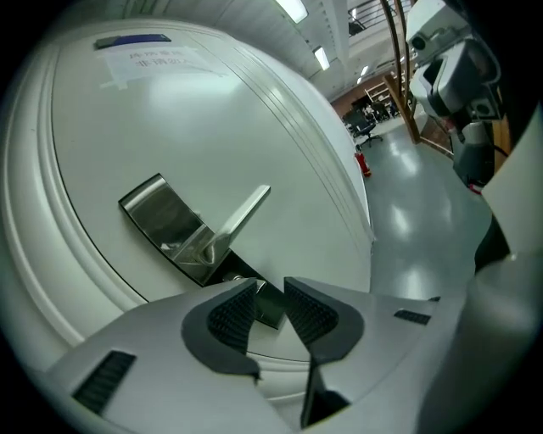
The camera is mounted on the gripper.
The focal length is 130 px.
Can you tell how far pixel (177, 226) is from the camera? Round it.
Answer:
14 centimetres
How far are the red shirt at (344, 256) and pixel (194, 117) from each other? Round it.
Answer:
I can't see the red shirt here.
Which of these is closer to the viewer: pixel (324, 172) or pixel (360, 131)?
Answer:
pixel (324, 172)
